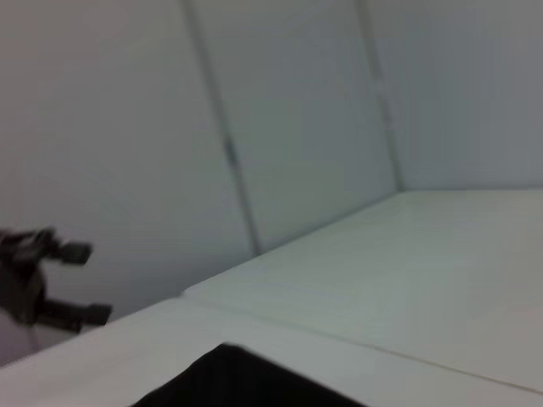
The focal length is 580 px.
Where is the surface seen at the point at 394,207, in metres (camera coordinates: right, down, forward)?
(0.250, 0.009, 1.171)

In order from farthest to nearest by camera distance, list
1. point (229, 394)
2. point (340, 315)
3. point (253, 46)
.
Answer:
point (253, 46) → point (340, 315) → point (229, 394)

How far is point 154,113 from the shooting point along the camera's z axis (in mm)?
934

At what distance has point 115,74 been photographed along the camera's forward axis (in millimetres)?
896

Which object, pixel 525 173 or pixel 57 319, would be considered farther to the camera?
pixel 525 173

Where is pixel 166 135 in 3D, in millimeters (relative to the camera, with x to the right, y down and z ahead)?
(-170, -111, 948)

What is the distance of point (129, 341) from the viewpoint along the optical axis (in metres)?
0.76

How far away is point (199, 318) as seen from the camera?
788mm

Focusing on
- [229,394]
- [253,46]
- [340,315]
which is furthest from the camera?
[253,46]

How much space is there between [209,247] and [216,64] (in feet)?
1.03

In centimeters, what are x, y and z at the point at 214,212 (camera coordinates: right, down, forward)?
(-9.8, 1.6, 100.5)

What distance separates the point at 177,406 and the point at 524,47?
80.2cm

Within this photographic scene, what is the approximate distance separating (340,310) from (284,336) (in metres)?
0.08

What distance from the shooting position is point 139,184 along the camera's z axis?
92.8cm

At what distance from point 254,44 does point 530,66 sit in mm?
470

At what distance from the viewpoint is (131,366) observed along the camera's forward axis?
2.238 ft

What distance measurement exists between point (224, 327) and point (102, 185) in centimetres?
31.5

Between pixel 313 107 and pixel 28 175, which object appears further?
pixel 313 107

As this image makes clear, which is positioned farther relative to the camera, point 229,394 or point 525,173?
point 525,173

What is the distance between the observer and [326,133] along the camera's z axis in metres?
1.13

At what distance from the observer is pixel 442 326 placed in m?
0.60

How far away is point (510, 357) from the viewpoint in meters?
0.51

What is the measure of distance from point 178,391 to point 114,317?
39.3 centimetres
